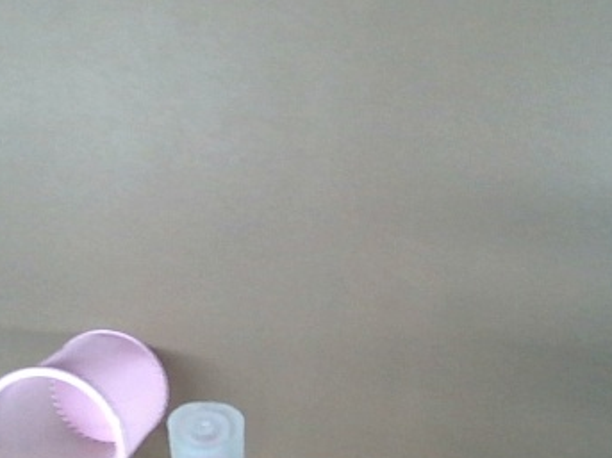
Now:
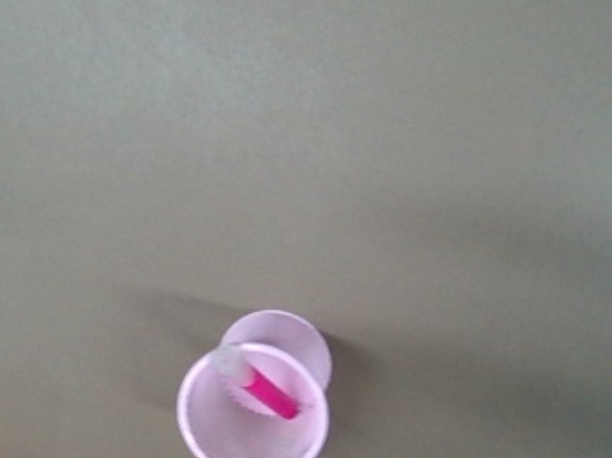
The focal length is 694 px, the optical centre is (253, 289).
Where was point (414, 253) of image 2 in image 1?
[228, 249]
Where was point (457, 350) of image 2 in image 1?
[291, 345]
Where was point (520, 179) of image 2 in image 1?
[319, 154]
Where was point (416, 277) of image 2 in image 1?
[234, 273]
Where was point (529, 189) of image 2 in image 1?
[330, 164]
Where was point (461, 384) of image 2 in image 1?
[302, 380]
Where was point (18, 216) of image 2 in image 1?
out of view
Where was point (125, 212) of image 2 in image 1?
out of view
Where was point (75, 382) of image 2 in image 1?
out of view
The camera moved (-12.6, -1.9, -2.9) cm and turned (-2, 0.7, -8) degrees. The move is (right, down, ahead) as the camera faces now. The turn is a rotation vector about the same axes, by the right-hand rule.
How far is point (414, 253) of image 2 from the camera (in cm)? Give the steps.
In image 1: (228, 249)
Lens distortion: small
Corrected for the turn = (228, 249) rotated by (2, -0.7, 8) degrees = (227, 221)
Parallax in x = 227 - 414 = -187 px
Pixels from centre = 227 - 253 = -26 px
Depth = (focal length * move right - pixels from centre * move ahead) / parallax = (694 * (-12.6) - (-26) * (-2.9)) / (-187) = (-8744.4 - 75.4) / (-187) = -8819.8 / (-187) = 47.2 cm
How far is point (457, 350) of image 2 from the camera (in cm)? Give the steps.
In image 1: (291, 345)
Lens distortion: small
Corrected for the turn = (291, 345) rotated by (2, -0.7, 8) degrees = (276, 325)
Parallax in x = 276 - 457 = -181 px
Pixels from centre = 276 - 253 = 23 px
Depth = (focal length * move right - pixels from centre * move ahead) / parallax = (694 * (-12.6) - 23 * (-2.9)) / (-181) = (-8744.4 - (-66.7)) / (-181) = -8677.7 / (-181) = 47.9 cm
